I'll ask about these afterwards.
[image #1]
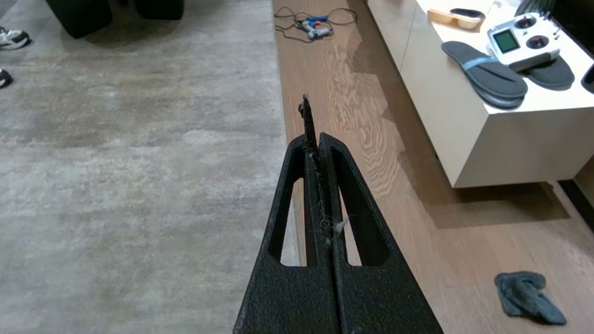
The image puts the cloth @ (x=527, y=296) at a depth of 101 cm.
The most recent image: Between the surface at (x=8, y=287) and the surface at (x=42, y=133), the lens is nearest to the surface at (x=8, y=287).
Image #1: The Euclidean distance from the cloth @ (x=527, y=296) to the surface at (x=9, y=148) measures 173 cm.
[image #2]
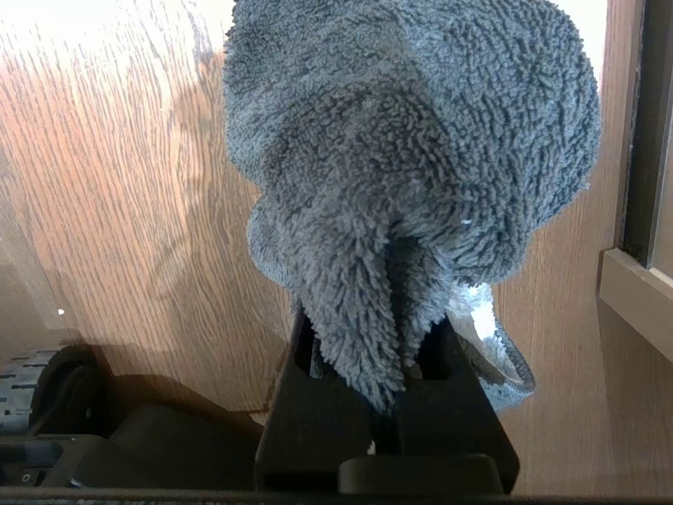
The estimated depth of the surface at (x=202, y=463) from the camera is 46 cm.
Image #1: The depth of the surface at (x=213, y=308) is 103 cm.
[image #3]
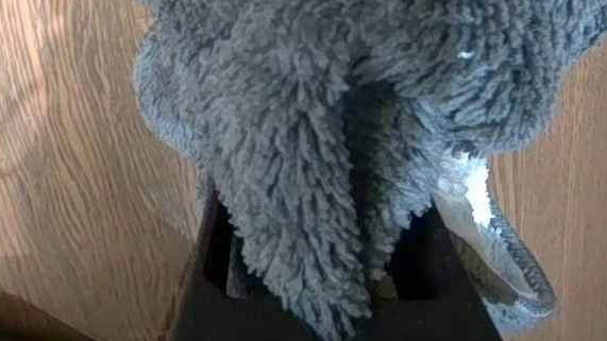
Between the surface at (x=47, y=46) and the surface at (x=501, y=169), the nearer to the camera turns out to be the surface at (x=47, y=46).
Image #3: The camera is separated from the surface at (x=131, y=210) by 52 cm.
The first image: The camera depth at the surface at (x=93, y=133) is 145 cm.
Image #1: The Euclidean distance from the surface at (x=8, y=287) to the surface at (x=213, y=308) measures 59 cm.
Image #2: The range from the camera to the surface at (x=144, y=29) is 40 cm.
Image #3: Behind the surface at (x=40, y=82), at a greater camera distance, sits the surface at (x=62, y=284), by 8 cm.
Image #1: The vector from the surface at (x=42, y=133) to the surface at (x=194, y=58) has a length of 69 cm.
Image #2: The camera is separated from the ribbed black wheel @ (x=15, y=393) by 42 cm.
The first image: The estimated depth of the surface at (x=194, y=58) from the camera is 176 cm.
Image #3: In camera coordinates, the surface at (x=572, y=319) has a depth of 61 cm.
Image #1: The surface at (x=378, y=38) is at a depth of 190 cm.
